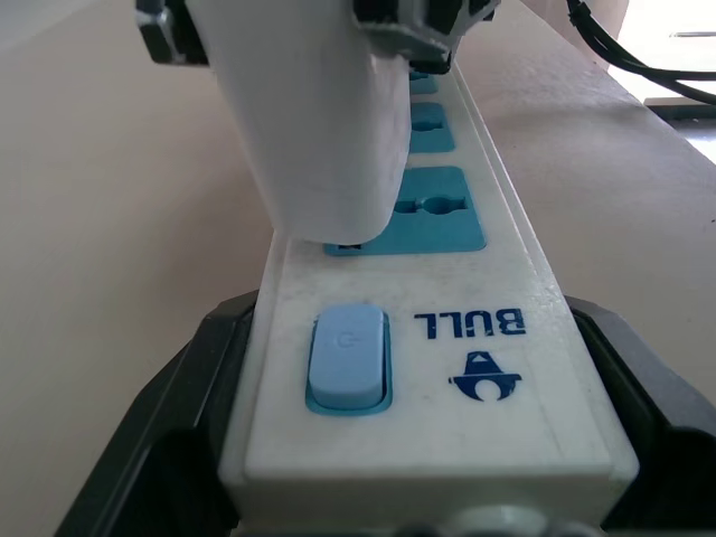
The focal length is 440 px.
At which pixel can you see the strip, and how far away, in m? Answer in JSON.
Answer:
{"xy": [446, 326], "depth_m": 0.073}

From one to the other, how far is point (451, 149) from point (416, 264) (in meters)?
0.04

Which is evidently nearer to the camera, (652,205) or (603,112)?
(652,205)

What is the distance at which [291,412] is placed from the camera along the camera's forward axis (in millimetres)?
63

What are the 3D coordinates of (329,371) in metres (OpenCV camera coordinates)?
(-0.004, 0.015, 0.065)

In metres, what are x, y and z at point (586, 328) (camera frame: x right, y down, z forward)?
(0.039, 0.010, 0.075)

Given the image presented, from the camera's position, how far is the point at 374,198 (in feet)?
0.24

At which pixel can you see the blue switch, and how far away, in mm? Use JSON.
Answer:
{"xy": [348, 355], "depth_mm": 67}

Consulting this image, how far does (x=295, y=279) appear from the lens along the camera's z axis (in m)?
0.08

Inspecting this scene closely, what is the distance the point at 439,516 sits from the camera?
63 mm

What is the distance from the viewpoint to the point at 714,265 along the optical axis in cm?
13.8

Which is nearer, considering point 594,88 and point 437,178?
point 437,178

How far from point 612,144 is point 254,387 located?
0.19 metres

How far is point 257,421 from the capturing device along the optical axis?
6.3 cm

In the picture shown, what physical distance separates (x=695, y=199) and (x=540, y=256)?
12.3cm

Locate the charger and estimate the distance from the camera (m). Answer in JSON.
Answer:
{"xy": [308, 113], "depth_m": 0.060}

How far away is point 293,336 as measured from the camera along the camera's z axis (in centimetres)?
7.3

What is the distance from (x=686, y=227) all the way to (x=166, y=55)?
16.9 centimetres

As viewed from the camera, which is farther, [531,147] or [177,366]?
[531,147]

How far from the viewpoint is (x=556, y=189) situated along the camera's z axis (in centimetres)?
16.9
